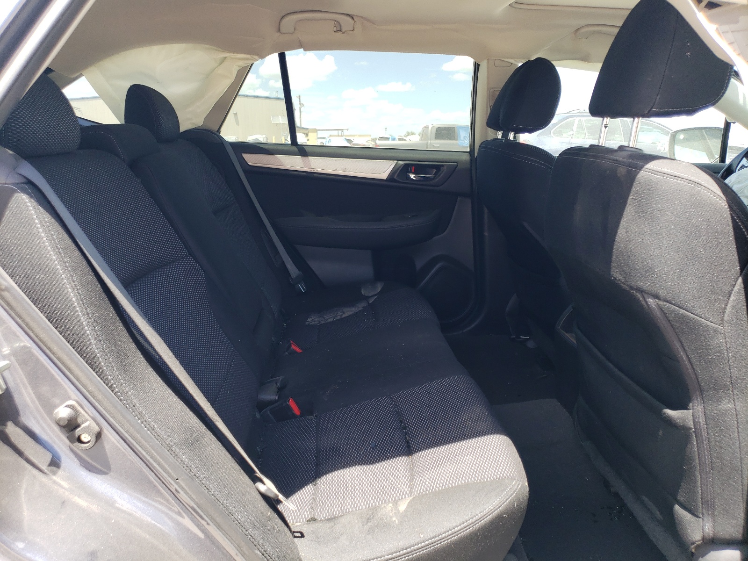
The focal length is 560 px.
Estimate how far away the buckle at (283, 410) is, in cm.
129.0
